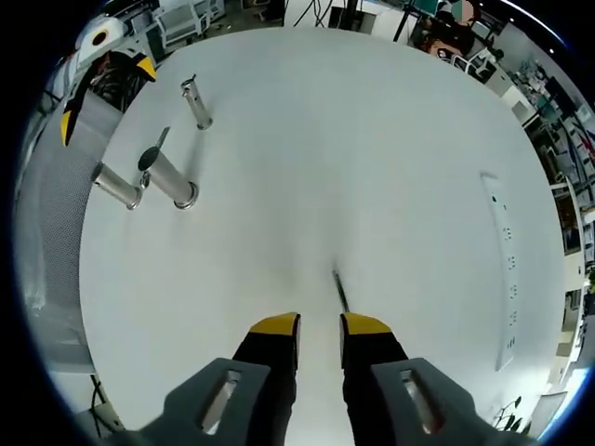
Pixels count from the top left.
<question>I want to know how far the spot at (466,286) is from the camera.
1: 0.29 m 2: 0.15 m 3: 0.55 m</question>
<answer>2</answer>
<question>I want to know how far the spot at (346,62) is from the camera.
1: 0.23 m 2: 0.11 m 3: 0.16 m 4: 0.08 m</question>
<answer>1</answer>
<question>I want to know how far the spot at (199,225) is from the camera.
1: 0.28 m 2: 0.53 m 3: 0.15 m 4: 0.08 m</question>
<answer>3</answer>
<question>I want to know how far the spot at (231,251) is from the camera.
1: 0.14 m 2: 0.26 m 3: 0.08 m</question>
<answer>1</answer>
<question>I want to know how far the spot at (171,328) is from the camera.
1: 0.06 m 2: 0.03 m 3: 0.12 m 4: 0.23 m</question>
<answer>3</answer>
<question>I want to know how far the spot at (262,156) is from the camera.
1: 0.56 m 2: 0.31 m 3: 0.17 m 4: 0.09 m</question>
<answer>3</answer>
